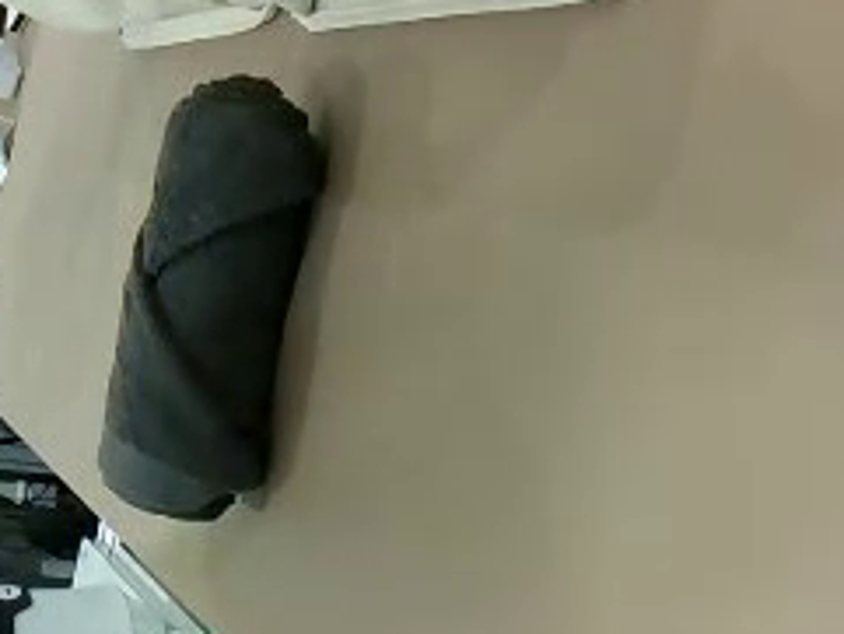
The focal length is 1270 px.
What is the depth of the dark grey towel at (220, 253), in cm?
59.9
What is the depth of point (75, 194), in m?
0.962
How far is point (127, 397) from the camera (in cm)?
59.6
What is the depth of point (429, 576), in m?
0.489
